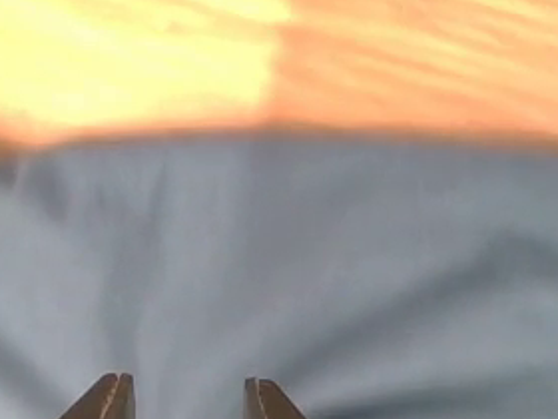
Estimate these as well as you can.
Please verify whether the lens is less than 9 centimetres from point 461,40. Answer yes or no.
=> No
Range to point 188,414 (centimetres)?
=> 25.6 centimetres
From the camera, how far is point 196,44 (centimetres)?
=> 22.8 centimetres
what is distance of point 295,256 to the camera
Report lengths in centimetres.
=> 23.7 centimetres
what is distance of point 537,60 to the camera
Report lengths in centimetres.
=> 21.4 centimetres
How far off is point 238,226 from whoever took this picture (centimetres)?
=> 23.8 centimetres
